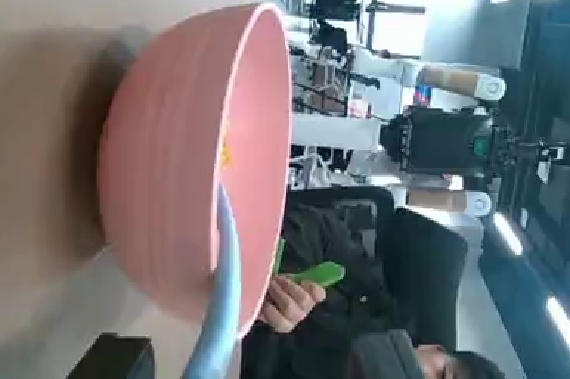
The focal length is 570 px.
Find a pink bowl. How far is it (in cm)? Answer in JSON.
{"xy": [210, 78], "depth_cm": 17.5}
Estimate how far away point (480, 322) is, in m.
7.097
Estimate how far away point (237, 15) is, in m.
0.197
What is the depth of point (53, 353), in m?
0.198
